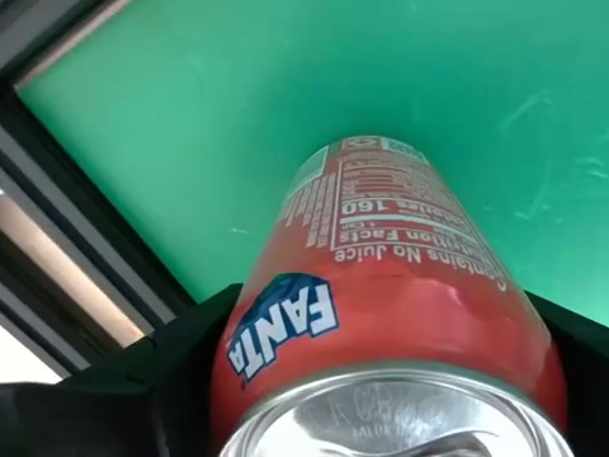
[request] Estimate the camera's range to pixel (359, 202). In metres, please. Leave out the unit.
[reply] 0.09
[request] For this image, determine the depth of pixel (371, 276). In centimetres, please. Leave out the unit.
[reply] 6
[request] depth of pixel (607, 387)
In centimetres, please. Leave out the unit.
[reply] 6
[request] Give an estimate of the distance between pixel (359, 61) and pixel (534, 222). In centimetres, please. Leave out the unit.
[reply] 10
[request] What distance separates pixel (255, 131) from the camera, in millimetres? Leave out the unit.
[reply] 159
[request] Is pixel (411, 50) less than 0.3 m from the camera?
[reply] yes
